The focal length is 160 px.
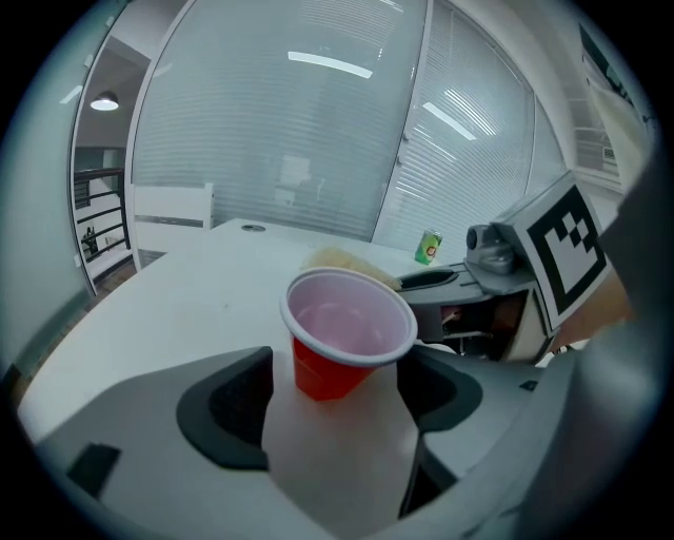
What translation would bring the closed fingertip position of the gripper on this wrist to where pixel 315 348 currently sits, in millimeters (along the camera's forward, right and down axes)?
(-46, -17, -17)

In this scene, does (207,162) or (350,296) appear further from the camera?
(207,162)

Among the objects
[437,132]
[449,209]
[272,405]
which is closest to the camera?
[272,405]

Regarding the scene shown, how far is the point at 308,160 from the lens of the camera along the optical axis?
46.0 centimetres

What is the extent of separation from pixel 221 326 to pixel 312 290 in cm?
9.9

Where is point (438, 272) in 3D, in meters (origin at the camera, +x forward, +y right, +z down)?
(0.134, 0.097, 0.007)

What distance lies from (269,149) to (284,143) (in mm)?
54

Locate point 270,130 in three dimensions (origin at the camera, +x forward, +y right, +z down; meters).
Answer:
(0.394, -0.207, -0.432)

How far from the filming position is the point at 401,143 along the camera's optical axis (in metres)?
0.46

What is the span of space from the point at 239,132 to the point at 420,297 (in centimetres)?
64.4

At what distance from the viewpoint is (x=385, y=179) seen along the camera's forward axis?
524mm

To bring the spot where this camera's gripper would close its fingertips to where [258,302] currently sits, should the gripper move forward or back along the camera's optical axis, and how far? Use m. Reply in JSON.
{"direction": "forward", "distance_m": 0.058}

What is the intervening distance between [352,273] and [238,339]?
114 mm

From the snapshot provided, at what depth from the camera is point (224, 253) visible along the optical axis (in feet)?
0.79

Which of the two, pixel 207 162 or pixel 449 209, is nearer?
pixel 207 162

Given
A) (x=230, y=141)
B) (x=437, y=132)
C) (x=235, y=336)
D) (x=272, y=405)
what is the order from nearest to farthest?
(x=272, y=405) < (x=235, y=336) < (x=230, y=141) < (x=437, y=132)

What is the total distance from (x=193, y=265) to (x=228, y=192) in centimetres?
39.4

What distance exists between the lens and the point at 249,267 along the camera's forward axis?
0.743 feet

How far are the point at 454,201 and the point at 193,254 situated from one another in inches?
35.96

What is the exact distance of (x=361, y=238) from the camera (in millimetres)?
604

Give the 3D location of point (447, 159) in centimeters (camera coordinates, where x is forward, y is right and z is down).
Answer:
(51.1, 47.0, -44.5)

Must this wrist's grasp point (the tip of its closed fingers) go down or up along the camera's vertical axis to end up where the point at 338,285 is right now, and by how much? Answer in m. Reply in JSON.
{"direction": "up", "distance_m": 0.039}

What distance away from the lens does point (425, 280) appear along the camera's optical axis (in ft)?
0.46

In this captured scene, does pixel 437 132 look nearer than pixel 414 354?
No

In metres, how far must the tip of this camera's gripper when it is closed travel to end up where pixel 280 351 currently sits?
0.06

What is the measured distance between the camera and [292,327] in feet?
0.23

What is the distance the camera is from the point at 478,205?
2.050 ft
